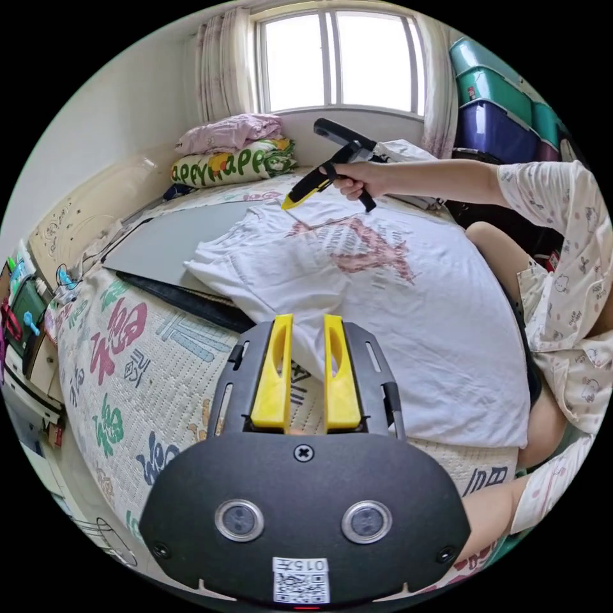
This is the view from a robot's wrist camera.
Query: So how far away from us is point (x=285, y=214) in this picture? Measure in centimeters. Format: JSON
Result: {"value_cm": 61.8}
Query: Tell me the distance from the viewpoint to point (x=294, y=271). Measure in centimeters. Format: JSON
Result: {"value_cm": 40.8}
Query: the depth at point (x=372, y=227)? Measure in centimeters. Format: JSON
Result: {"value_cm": 51.8}
Query: Out of point (x=195, y=201) and point (x=430, y=203), which one is the farther away? Format: JSON
Result: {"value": "point (x=195, y=201)"}
Query: Find the depth of point (x=306, y=301). Measure in centimeters. Format: JSON
Result: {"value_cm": 34.9}
Query: What is the depth value of point (x=308, y=391)? Measure in centimeters. Format: JSON
Result: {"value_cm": 25.6}
Query: Point (x=306, y=301) is how far from point (x=430, y=203)? Measure in centimeters. Format: JSON
Result: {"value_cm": 97.1}
